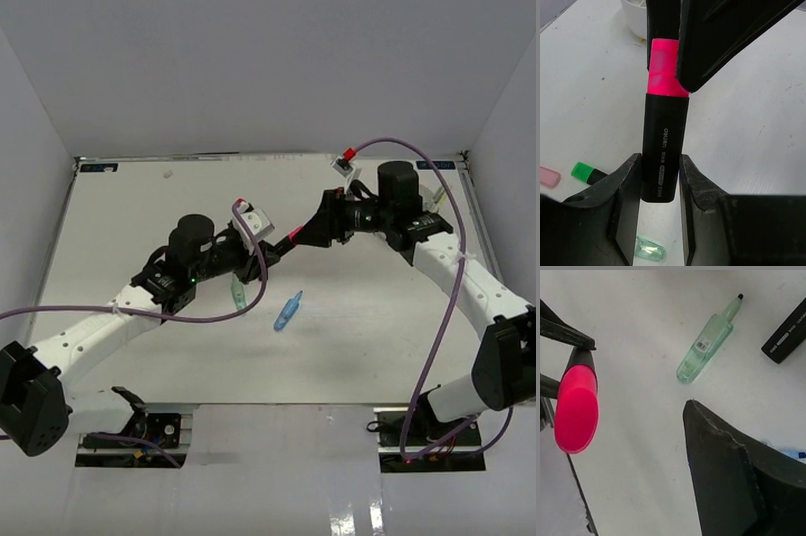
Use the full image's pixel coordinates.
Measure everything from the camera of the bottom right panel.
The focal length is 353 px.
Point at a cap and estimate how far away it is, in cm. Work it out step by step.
Location: (577, 410)
Edges: (556, 406), (599, 411)
Size in the image = √((599 - 556)² + (411 - 406)²) = 43 px
True size ≈ 1.5 cm
Depth = focal length × true size / size in the image = 353 × 1.5 / 43 = 12.3 cm
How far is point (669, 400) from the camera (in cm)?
41.7
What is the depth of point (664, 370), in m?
0.43
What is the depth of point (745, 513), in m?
0.07
